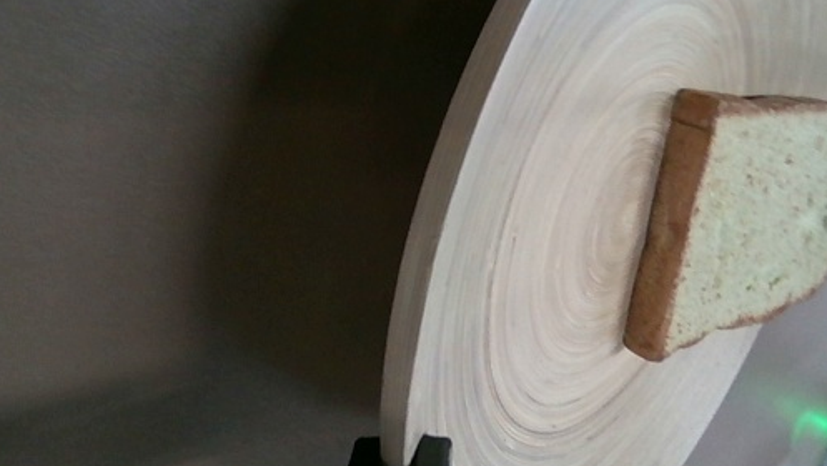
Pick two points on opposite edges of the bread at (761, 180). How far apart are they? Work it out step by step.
Physical size ≈ 10.5 cm
Edge pixels: (730, 328), (780, 97)
Size in the image = √((780 − 730)² + (328 − 97)²) = 236 px
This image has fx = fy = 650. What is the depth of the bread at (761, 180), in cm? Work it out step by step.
Depth = focal length × physical size ÷ size in the image = 650 × 10.5 ÷ 236 = 28.9 cm
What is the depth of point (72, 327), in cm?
13.8
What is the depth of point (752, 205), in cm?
26.8
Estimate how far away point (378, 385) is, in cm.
21.5
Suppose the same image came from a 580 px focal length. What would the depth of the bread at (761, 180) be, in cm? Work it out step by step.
Depth = focal length × physical size ÷ size in the image = 580 × 10.5 ÷ 236 = 25.8 cm
